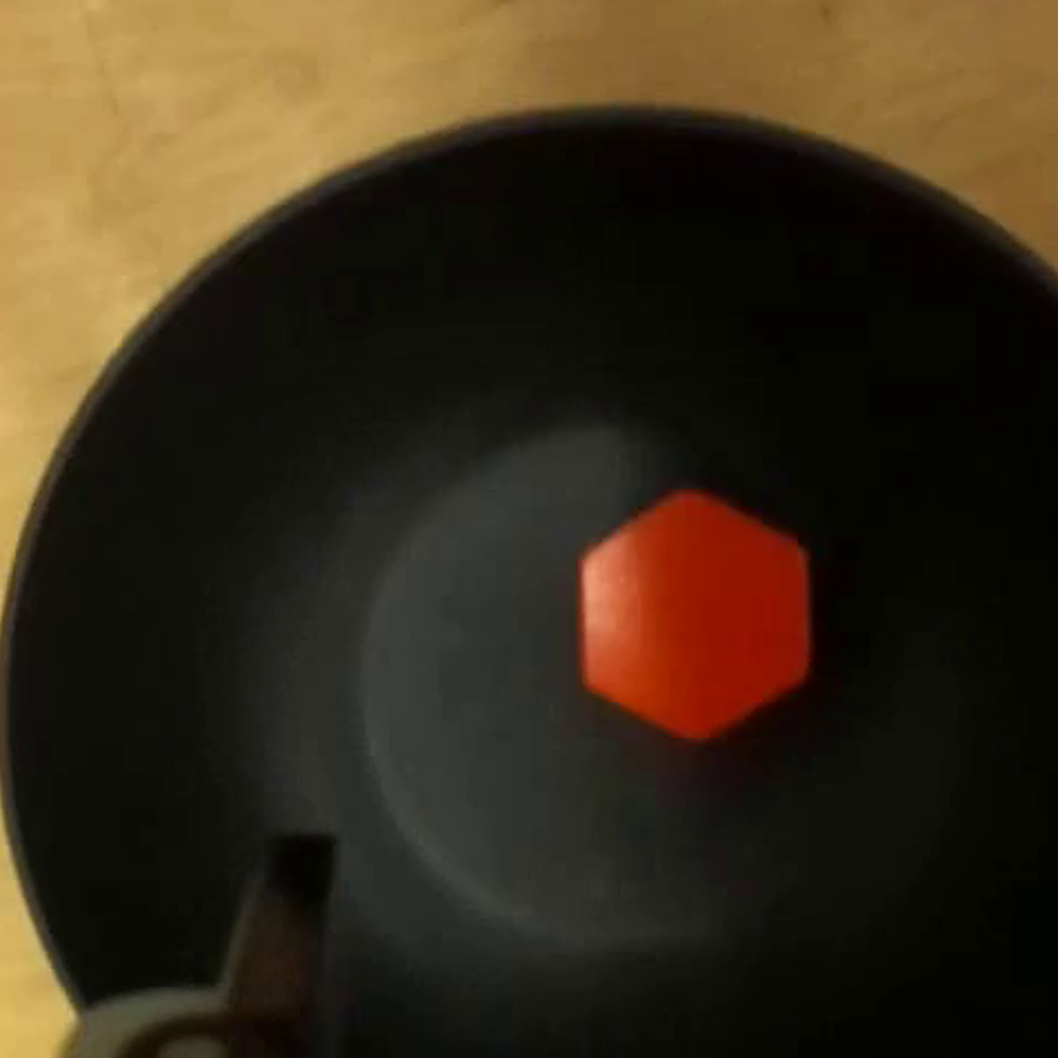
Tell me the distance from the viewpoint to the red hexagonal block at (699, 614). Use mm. 246 millimetres.
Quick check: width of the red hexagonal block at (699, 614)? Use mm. 34 millimetres.
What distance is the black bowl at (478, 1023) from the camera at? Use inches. 11.2 inches.
